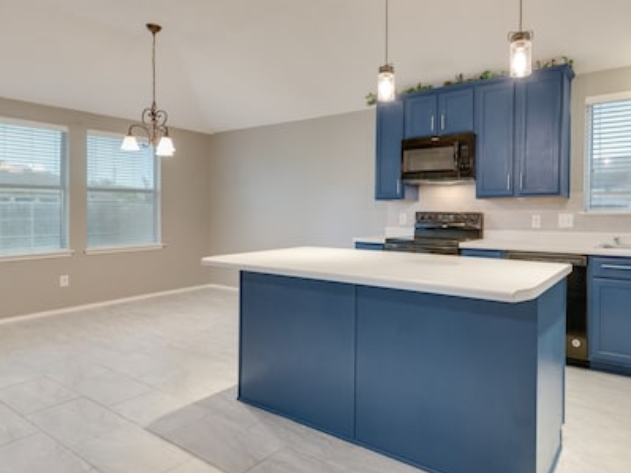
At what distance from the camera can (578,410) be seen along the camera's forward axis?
2398 millimetres

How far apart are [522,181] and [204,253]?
4.93 meters

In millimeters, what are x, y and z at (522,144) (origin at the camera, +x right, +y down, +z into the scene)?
(1853, -817, 3424)

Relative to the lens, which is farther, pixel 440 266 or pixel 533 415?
pixel 440 266

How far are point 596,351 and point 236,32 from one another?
4295 mm

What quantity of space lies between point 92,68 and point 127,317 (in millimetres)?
2725

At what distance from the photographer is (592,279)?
2.85 metres

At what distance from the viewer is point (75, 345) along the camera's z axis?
4.24m

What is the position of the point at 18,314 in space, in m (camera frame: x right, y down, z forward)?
(-3.08, 0.79, 5.22)

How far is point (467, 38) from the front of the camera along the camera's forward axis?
11.2ft

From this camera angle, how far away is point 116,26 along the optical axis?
426 cm

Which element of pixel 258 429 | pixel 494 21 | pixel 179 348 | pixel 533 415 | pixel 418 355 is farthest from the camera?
pixel 179 348

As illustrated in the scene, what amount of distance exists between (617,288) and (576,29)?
2.06 meters

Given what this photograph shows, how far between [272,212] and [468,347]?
4.47m

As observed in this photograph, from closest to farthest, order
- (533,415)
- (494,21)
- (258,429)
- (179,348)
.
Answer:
(533,415)
(258,429)
(494,21)
(179,348)

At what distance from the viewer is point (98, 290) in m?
5.77

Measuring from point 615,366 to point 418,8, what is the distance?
3.23 metres

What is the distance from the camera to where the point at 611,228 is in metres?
3.21

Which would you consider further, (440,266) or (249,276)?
(249,276)

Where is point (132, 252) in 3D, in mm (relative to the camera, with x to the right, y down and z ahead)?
(-2292, 173, 6017)

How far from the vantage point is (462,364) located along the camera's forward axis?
1.79 m

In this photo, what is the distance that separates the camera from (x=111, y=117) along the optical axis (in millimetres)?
5739

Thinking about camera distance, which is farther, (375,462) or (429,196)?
(429,196)
